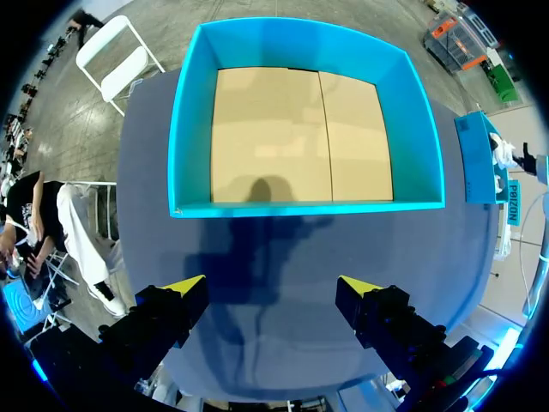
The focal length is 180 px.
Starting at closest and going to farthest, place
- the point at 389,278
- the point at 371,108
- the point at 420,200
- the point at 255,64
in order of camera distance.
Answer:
the point at 420,200 → the point at 255,64 → the point at 371,108 → the point at 389,278

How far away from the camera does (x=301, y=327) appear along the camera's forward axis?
1.080ft

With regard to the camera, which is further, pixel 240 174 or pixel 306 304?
pixel 306 304

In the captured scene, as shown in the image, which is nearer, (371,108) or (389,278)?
(371,108)

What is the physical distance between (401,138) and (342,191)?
0.557 feet

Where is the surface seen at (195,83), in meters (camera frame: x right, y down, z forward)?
(-0.107, -0.173, 0.187)

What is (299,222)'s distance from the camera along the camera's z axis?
12.37 inches

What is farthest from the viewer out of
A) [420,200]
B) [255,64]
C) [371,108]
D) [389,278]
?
[389,278]

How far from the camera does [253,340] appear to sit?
32.5 cm

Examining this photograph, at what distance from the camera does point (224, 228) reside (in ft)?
1.008

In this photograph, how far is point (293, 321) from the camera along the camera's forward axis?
1.071ft

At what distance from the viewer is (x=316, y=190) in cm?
31.1

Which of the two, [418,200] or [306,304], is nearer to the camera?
[418,200]

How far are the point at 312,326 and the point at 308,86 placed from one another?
0.502 metres

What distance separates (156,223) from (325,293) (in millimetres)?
361

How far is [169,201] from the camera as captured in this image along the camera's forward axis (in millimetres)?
162

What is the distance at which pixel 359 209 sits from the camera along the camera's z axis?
0.175 meters

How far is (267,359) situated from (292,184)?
409 mm

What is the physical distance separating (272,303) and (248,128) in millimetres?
330

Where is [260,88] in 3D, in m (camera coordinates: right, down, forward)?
(-0.025, -0.233, 0.292)

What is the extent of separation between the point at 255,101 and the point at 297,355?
565mm

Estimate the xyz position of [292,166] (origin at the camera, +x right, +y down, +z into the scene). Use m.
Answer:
(0.034, -0.076, 0.306)

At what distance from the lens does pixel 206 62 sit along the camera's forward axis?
209 mm
